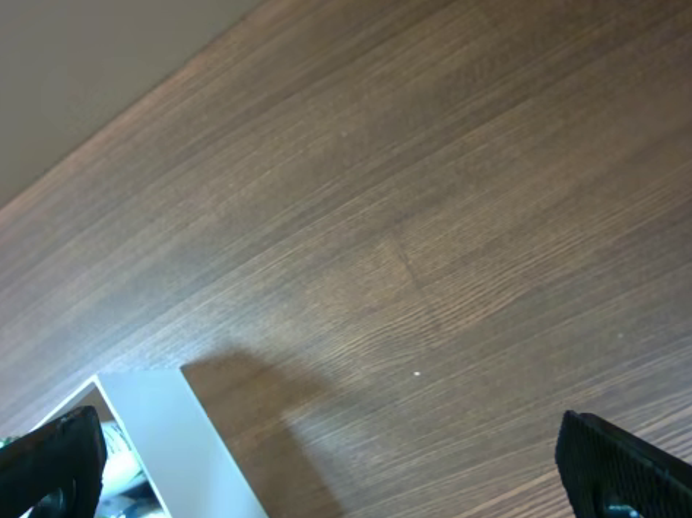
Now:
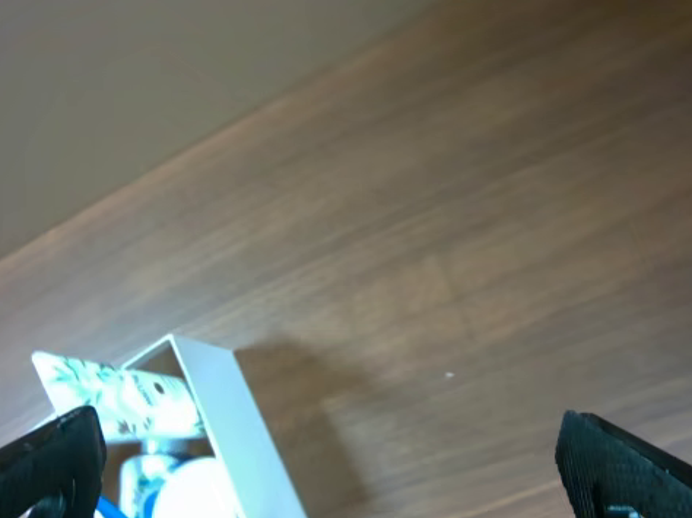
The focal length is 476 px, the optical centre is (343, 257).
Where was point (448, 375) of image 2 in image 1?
[416, 374]
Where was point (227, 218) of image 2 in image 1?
[151, 213]
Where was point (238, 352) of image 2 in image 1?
[185, 368]
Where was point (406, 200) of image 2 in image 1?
[350, 174]
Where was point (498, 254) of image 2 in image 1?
[459, 230]
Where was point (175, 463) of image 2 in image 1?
[131, 502]
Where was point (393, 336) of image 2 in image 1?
[352, 334]
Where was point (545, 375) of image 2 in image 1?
[521, 364]
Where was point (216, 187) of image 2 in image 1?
[135, 177]
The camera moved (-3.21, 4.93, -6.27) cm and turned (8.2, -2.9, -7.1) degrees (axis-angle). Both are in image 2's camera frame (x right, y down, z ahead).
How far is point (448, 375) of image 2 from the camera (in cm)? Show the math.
In image 1: (416, 374)
Lens distortion: small
With the camera's turn undone = (416, 374) rotated by (-8.2, 2.9, 7.1) degrees = (425, 461)
Parallax in y = 461 - 375 = 86 px
Pixels from centre = 461 - 257 = 204 px
Depth = (focal length · move down - pixels from centre · move ahead) / parallax = (476 · 4.93 - 204 · (-6.27)) / 86 = (2346.68 - (-1279.08)) / 86 = 3625.76 / 86 = 42.2 cm
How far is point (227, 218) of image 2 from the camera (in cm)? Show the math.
In image 1: (151, 213)
Lens distortion: small
With the camera's turn undone = (151, 213) rotated by (-8.2, 2.9, 7.1) degrees = (182, 260)
Parallax in x = 182 - 227 = -45 px
Pixels from centre = 182 - 343 = -161 px
Depth = (focal length · move right - pixels from centre · move ahead) / parallax = (476 · (-3.21) - (-161) · (-6.27)) / (-45) = (-1527.96 - 1009.47) / (-45) = -2537.43 / (-45) = 56.4 cm
